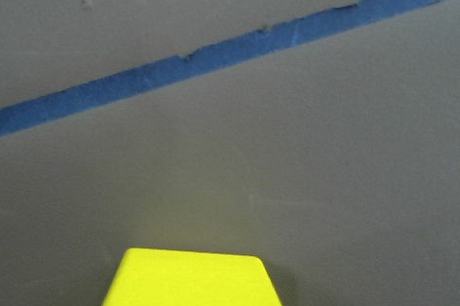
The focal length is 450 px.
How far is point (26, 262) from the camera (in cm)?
16.3
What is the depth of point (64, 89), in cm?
16.4
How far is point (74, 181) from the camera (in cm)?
16.4
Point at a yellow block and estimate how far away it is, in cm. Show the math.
Location: (162, 287)
Endpoints: (110, 287), (273, 287)
Size in the image = 273 - 110 = 163 px
Real size ≈ 4.9 cm
Depth = focal length * real size / size in the image = 450 * 4.9 / 163 = 13.5 cm
